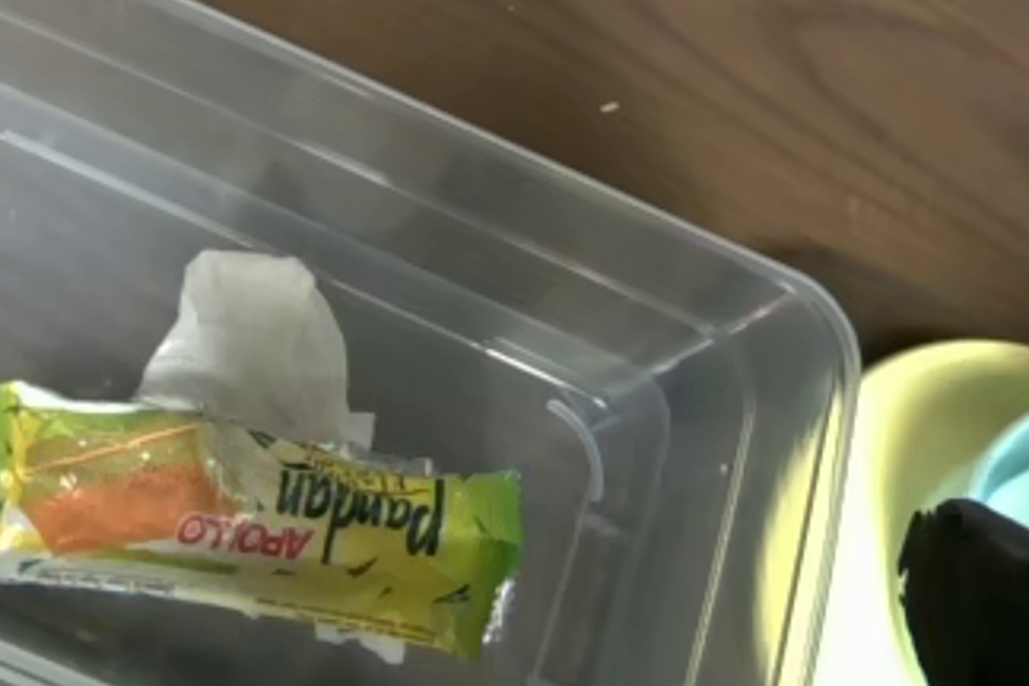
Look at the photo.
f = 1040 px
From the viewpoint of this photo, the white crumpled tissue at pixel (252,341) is 27 cm away.
